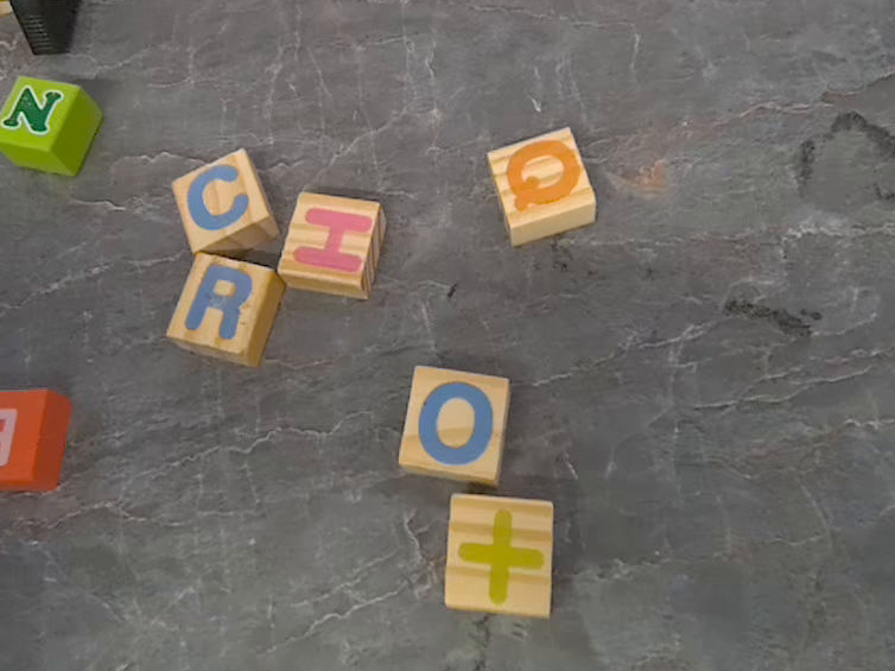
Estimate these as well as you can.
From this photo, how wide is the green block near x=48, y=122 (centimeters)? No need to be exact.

about 3 centimeters

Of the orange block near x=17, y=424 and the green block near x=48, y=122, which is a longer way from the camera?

the green block

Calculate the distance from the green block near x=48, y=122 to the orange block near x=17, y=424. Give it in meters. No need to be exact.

about 0.11 meters

